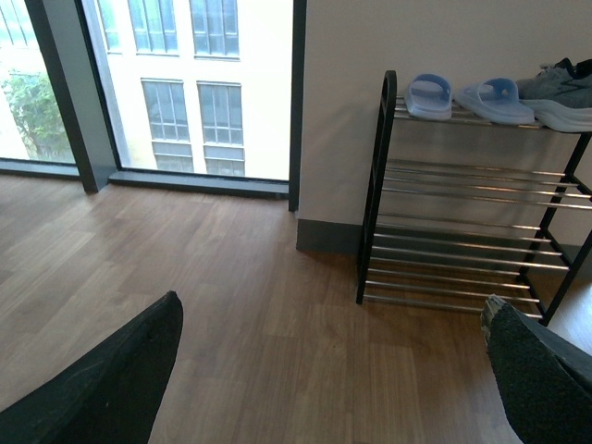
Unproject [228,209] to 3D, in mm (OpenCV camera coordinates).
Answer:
(-250, -63, 1366)

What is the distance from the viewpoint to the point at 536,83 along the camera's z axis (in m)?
0.735

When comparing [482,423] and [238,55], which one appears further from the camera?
[238,55]

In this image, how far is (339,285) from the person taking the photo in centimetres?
101.2

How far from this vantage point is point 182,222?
1262mm

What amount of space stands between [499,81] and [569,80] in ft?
0.379

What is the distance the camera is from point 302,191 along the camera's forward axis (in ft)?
3.591

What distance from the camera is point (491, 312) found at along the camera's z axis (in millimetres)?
95

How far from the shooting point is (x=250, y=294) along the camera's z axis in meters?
0.972

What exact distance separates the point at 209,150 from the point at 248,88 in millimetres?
320

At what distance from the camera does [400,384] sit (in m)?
0.757

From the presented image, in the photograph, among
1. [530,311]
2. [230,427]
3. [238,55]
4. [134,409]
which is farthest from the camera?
[238,55]

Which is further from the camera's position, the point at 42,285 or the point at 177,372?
the point at 42,285

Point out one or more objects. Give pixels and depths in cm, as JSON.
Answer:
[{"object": "sandals", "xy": [463, 94], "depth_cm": 77.3}]

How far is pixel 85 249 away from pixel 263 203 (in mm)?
619

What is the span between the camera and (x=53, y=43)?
4.117 feet

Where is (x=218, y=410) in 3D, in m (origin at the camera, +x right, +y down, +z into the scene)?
(-0.148, 0.353, 0.707)

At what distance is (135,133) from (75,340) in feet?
3.349
